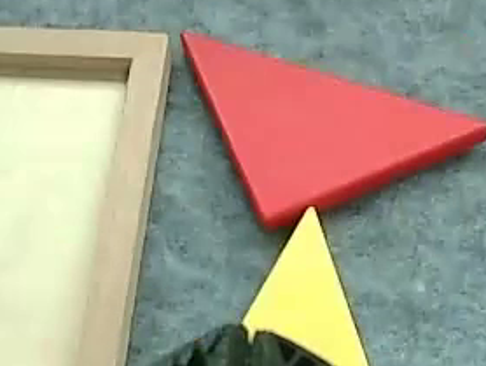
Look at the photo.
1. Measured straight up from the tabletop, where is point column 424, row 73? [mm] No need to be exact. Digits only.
0
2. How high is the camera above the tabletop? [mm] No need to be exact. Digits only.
197
